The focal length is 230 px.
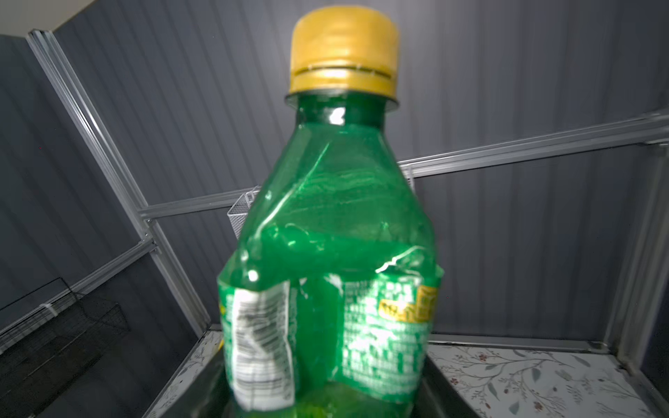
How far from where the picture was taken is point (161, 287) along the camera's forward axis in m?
0.80

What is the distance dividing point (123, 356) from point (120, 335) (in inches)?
2.87

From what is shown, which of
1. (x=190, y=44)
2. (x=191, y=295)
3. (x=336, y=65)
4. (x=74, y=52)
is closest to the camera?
(x=336, y=65)

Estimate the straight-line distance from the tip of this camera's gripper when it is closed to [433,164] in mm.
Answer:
451

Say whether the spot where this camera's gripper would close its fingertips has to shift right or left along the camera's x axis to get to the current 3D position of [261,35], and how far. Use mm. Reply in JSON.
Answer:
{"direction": "left", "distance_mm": 117}

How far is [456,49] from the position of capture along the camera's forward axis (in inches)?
15.34

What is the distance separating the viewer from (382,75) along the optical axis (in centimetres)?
6.9

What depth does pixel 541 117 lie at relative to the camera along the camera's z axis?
1.304ft

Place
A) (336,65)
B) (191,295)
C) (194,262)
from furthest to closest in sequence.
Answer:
(191,295)
(194,262)
(336,65)

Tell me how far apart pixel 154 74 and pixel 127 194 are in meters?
0.36

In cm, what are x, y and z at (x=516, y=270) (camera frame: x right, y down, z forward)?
(43.2, 13.8, 51.9)

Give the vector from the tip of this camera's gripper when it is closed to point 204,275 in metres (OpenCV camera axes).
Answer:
(-0.412, 0.184, 0.728)

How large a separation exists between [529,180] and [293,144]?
54.4 cm

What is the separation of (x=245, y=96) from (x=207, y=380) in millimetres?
542

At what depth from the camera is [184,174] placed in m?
0.66

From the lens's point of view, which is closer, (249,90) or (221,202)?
(249,90)

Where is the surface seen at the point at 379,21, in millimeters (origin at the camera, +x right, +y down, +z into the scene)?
(16, -48, 66)

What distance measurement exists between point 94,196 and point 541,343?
1.20 m

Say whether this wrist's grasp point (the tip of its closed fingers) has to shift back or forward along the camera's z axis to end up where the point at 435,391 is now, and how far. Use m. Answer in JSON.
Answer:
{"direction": "back", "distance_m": 0.032}

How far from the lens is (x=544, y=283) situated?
515 millimetres

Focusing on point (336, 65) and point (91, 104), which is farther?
point (91, 104)

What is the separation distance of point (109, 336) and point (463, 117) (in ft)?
3.21

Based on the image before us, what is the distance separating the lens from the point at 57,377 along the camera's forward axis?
0.46 metres

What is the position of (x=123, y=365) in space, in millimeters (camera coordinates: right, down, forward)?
(-573, 437, 675)

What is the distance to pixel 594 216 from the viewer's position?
43.7 cm

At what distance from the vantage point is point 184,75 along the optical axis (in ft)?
1.76
